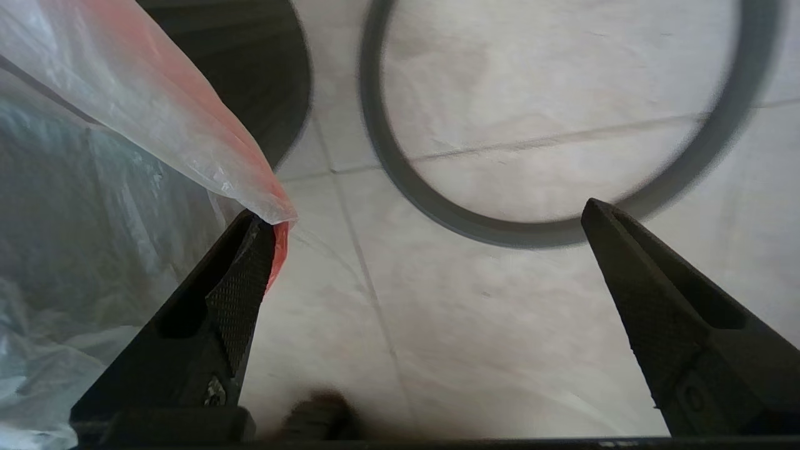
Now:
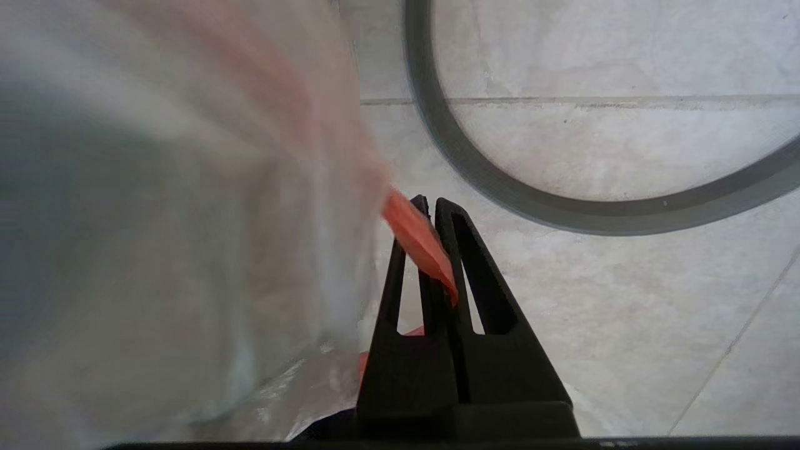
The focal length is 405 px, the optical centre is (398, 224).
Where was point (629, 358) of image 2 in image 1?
[618, 359]
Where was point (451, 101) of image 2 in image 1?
[411, 160]
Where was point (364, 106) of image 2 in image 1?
[345, 175]
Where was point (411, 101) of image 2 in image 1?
[379, 165]
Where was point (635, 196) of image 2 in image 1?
[575, 212]
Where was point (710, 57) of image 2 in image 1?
[595, 101]
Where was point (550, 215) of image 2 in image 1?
[510, 238]
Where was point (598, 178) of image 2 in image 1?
[541, 203]
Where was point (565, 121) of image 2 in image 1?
[502, 163]
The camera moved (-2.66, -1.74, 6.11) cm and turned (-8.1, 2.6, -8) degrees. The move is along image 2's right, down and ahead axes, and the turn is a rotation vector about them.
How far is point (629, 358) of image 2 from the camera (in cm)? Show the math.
In image 1: (618, 359)
Lens distortion: small
Without the rotation = (618, 359) rotated by (8.1, -2.6, 8) degrees = (571, 322)
Disparity in x = 571 − 629 = -58 px
Pixels from centre = 571 − 398 = 173 px
Depth = (focal length × move right − pixels from centre × move ahead) / disparity = (405 × (-2.66) − 173 × 6.11) / (-58) = (-1077.3 − 1057.03) / (-58) = -2134.33 / (-58) = 36.8 cm
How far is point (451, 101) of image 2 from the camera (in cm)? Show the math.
In image 1: (411, 160)
Lens distortion: small
Without the rotation = (411, 160) rotated by (8.1, -2.6, 8) degrees = (406, 101)
Disparity in x = 406 − 451 = -45 px
Pixels from centre = 406 − 398 = 8 px
Depth = (focal length × move right − pixels from centre × move ahead) / disparity = (405 × (-2.66) − 8 × 6.11) / (-45) = (-1077.3 − 48.88) / (-45) = -1126.18 / (-45) = 25.0 cm
